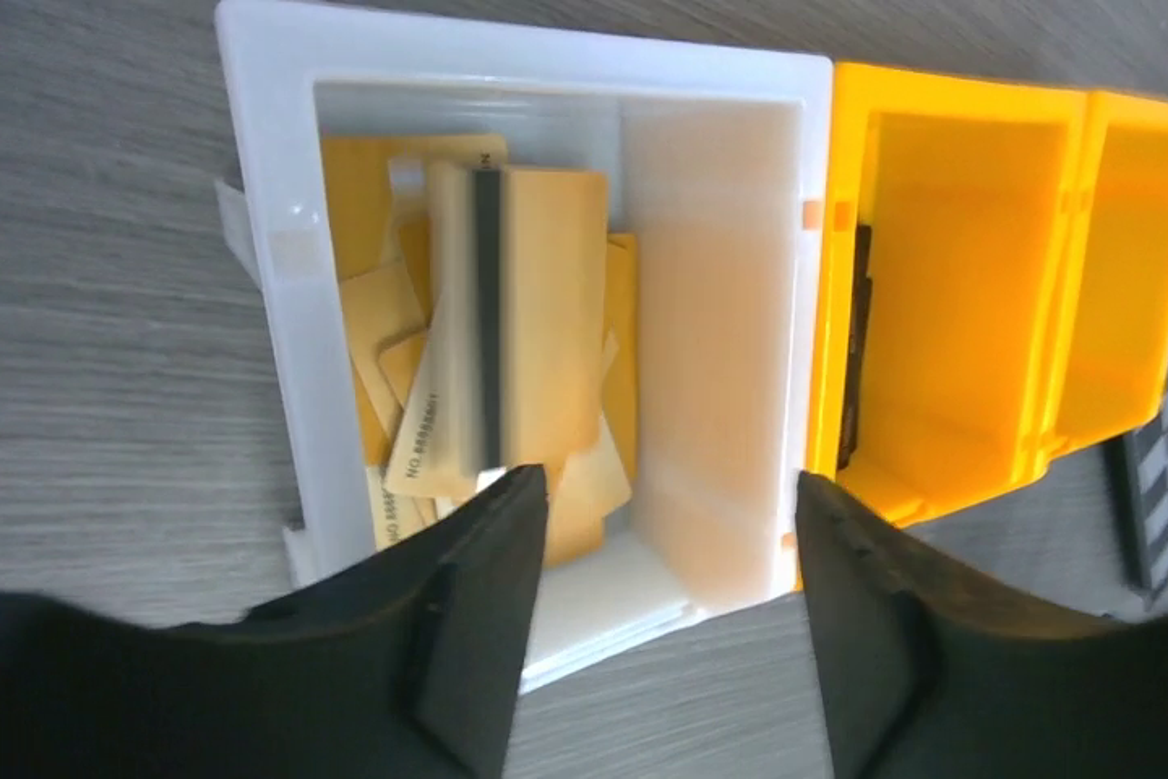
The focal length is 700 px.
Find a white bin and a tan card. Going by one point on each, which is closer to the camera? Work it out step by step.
White bin: pixel (490, 80), depth ≈ 11.6 cm
Tan card: pixel (552, 198), depth ≈ 19.2 cm
Compare the depths: 11.6 < 19.2
Closer to the camera: white bin
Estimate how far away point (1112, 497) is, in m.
0.54
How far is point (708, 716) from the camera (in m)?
0.32
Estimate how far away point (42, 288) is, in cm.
14.8
